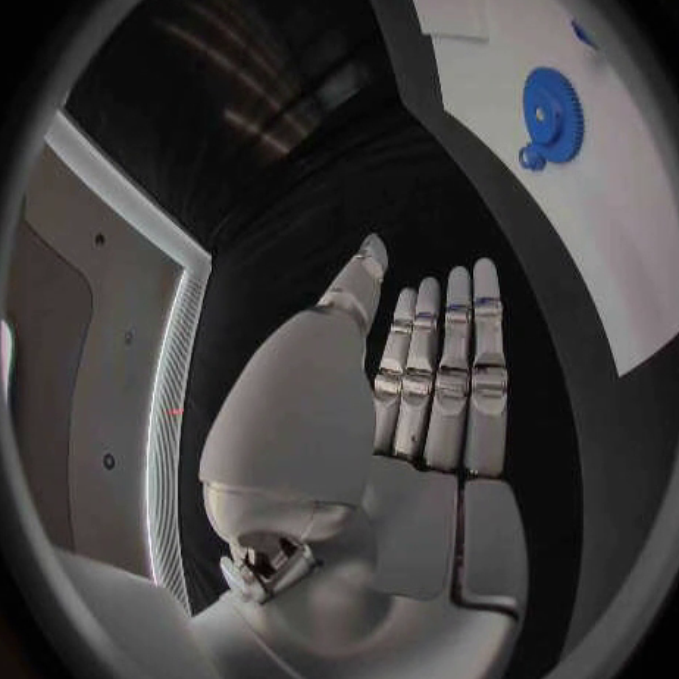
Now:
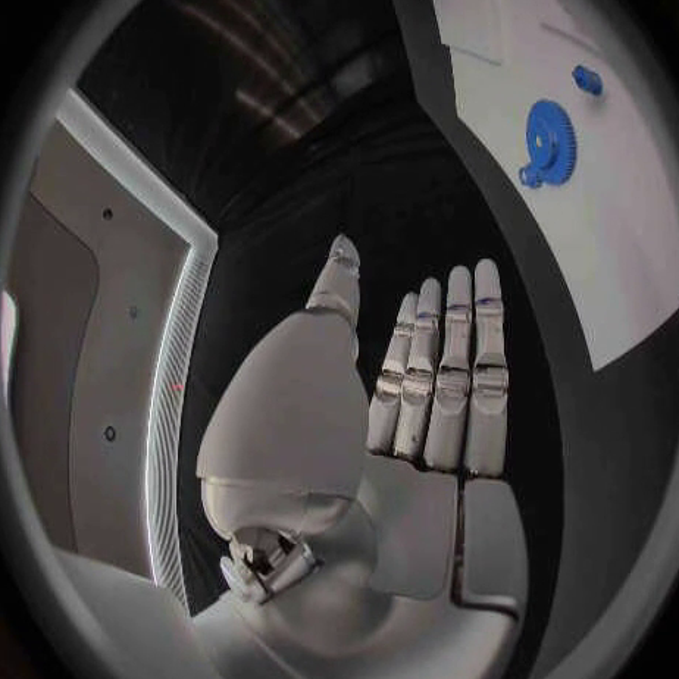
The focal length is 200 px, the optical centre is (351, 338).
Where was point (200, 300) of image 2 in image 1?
[196, 321]
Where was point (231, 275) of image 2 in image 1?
[225, 296]
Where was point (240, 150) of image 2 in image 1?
[229, 170]
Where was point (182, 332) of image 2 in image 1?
[179, 352]
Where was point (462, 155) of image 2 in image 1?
[452, 150]
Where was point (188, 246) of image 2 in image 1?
[182, 268]
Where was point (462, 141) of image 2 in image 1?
[451, 136]
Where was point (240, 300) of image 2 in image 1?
[234, 321]
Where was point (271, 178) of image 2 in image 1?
[261, 196]
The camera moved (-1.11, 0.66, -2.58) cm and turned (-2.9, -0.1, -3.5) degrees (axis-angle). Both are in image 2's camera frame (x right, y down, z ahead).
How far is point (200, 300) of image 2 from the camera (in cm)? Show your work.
Same point in image 1: (196, 321)
Lens distortion: too large to triangulate
Depth ≈ 130.1 cm
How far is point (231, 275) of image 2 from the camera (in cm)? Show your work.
Same point in image 1: (225, 296)
Lens distortion: too large to triangulate
Depth ≈ 120.4 cm
